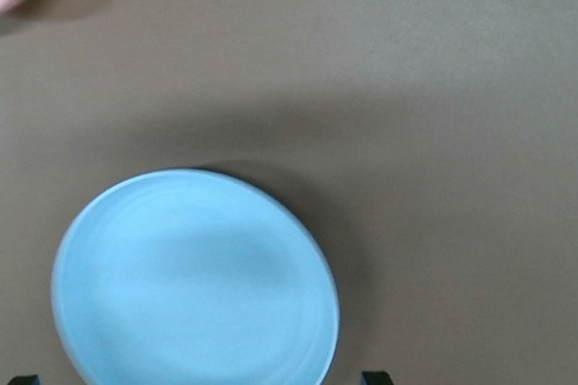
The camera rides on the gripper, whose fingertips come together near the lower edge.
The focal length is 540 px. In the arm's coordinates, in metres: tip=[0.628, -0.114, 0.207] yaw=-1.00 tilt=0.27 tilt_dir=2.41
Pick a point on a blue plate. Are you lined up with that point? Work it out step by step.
Blue plate: pixel (195, 302)
Going straight down, the gripper lands at: (293, 226)
Error right in the image ≈ -0.072 m
Error up in the image ≈ -0.063 m
Image right, in the arm's axes = (cos(yaw), sin(yaw)) = (cos(-1.00), sin(-1.00)) = (0.540, -0.841)
Image up, in the arm's axes = (-sin(yaw), cos(yaw)) = (0.841, 0.540)
Move = error right · image right + error up · image up = -0.072 · (0.540, -0.841) + (-0.063) · (0.841, 0.540) = (-0.092, 0.027) m
Target = tip + move = (0.628, -0.114) + (-0.092, 0.027) = (0.536, -0.087) m
Length of the move = √((-0.092)² + 0.027²) = 0.096 m
Lined up (within 0.02 m)? 0.096 ≥ 0.02, so no
